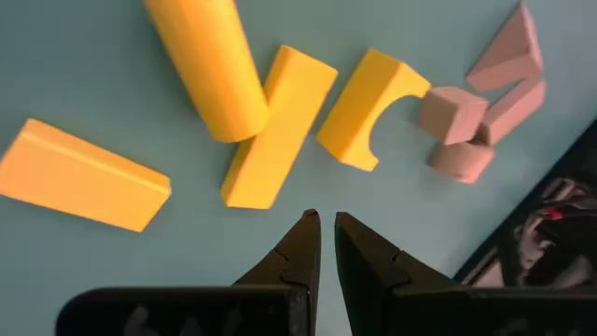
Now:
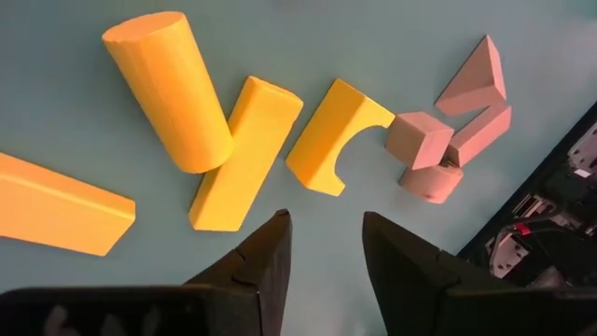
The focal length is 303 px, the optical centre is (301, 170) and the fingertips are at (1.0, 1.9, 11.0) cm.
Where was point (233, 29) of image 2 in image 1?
out of view
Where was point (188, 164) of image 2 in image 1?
[223, 132]
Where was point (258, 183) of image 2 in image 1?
[292, 156]
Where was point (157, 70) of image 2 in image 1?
[196, 29]
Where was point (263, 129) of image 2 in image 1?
[297, 98]
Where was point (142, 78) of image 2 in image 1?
[181, 39]
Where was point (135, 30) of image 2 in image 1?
out of view
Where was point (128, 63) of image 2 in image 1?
[168, 22]
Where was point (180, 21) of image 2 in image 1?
out of view
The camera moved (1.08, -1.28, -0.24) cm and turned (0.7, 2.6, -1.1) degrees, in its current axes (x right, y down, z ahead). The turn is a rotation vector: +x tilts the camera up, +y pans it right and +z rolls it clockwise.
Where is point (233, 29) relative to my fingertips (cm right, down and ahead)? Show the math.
Match in image 1: out of view, so can't triangulate
Estimated depth ~ 13.3 cm
Right of the camera = (x - centre x) * depth / focal length = (233 - 301) * 13.3 / 303 = -3.0 cm
Down from the camera = (y - centre y) * depth / focal length = (29 - 170) * 13.3 / 303 = -6.2 cm
Offset = (right, down, depth) - fingertips = (-3.0, -6.2, 13.3) - (1.0, 1.9, 11.0) = (-4.0, -8.1, 2.3) cm
Would closing now pinch that exact spot? no
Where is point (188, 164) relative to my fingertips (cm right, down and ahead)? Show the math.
Match in image 1: (223, 132)
Lens distortion: small
With the camera's turn undone = (223, 132) rotated by (-0.7, -2.6, 1.1) degrees = (209, 134)
Parallax in y = 134 - 164 = -30 px
Pixels from centre = 134 - 170 = -36 px
Depth = (focal length * move down - pixels from centre * move ahead) / parallax = (303 * (-1.28) - (-36) * (-0.24)) / (-30) = (-387.84 - 8.64) / (-30) = -396.48 / (-30) = 13.2 cm
Right of the camera = (x - centre x) * depth / focal length = (188 - 301) * 13.2 / 303 = -4.9 cm
Down from the camera = (y - centre y) * depth / focal length = (164 - 170) * 13.2 / 303 = -0.3 cm
Offset = (right, down, depth) - fingertips = (-4.9, -0.3, 13.2) - (1.0, 1.9, 11.0) = (-5.9, -2.2, 2.2) cm
Would closing now pinch that exact spot? no
